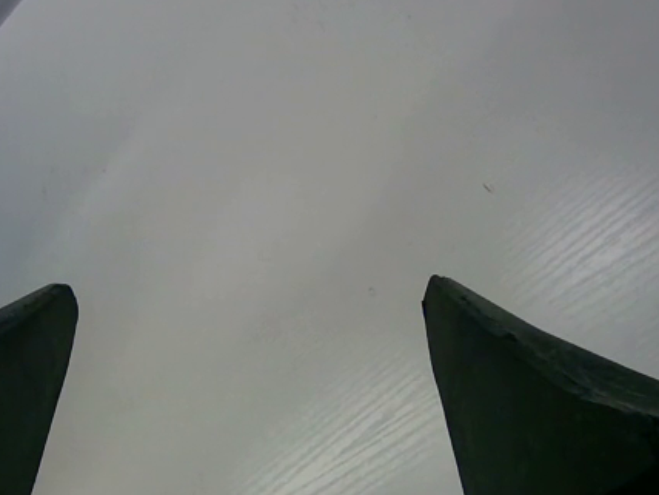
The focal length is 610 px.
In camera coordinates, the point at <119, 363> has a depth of 44cm.
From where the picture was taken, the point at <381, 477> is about 35cm away.
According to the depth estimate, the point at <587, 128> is 34cm from the camera.
